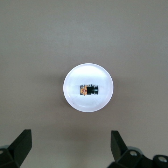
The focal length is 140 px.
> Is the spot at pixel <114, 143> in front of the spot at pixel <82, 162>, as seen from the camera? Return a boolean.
true
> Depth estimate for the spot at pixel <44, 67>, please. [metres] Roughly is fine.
0.50 m
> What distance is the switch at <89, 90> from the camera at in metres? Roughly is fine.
0.49 m
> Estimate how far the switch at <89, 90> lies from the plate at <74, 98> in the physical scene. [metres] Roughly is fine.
0.07 m
